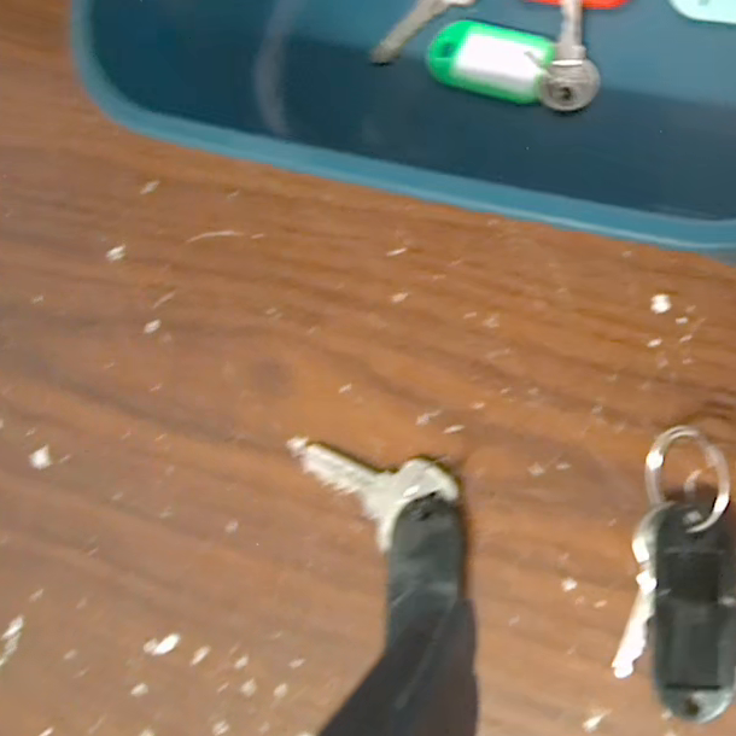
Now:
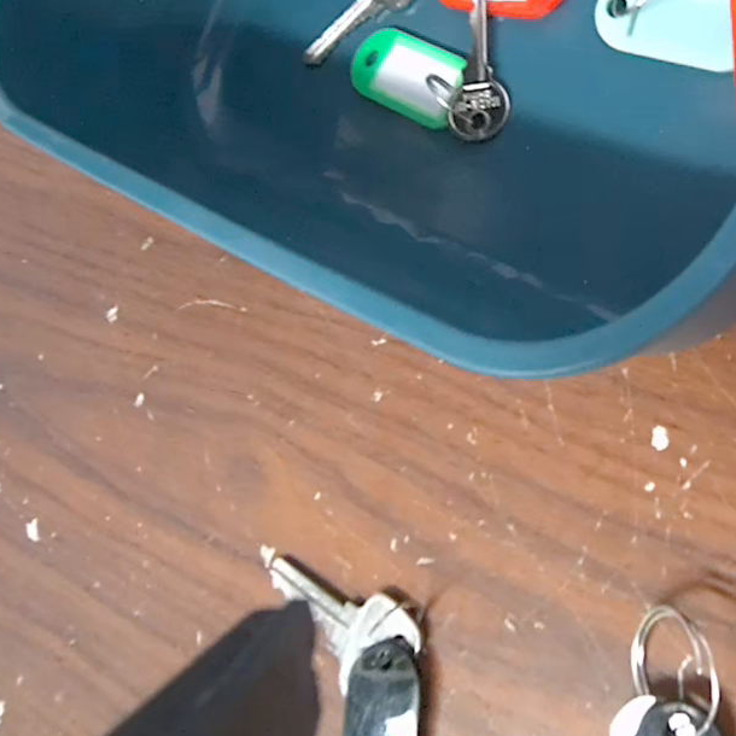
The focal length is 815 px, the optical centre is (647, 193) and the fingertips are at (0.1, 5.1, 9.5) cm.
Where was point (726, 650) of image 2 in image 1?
[727, 461]
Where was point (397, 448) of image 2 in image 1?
[421, 338]
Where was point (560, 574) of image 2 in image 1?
[580, 422]
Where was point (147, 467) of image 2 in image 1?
[165, 385]
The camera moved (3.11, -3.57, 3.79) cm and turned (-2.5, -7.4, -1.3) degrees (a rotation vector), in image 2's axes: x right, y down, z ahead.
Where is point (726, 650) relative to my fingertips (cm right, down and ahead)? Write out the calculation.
Same point in image 1: (727, 461)
Lens distortion: small
With the camera's turn undone = (727, 461) rotated by (2.5, 7.4, 1.3) degrees = (828, 430)
Shift in y = 430 − 650 = -220 px
Pixels from centre = 430 − 193 = 237 px
Depth = (focal length × move down − pixels from centre × move ahead) ÷ shift = (815 × (-3.57) − 237 × 3.79) ÷ (-220) = (-2909.55 − 898.23) ÷ (-220) = -3807.78 ÷ (-220) = 17.3 cm
Right of the camera ≈ 1.7 cm
Down from the camera ≈ 9.1 cm
Offset = (right, down, depth) − fingertips = (1.7, 9.1, 17.3) − (0.1, 5.1, 9.5) = (1.6, 4.0, 7.8) cm
If I closed now, would that point be between the fingertips? no
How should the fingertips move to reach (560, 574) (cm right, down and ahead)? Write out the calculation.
Same point in image 1: (580, 422)
Lens distortion: small
With the camera's turn undone = (580, 422) rotated by (2.5, 7.4, 1.3) degrees = (681, 383)
Shift in y = 383 − 574 = -191 px
Pixels from centre = 383 − 193 = 190 px
Depth = (focal length × move down − pixels from centre × move ahead) ÷ shift = (815 × (-3.57) − 190 × 3.79) ÷ (-191) = (-2909.55 − 720.1) ÷ (-191) = -3629.65 ÷ (-191) = 19.0 cm
Right of the camera ≈ -2.1 cm
Down from the camera ≈ 8.3 cm
Offset = (right, down, depth) − fingertips = (-2.1, 8.3, 19.0) − (0.1, 5.1, 9.5) = (-2.2, 3.2, 9.5) cm
If I closed now, would that point be between the fingertips? no
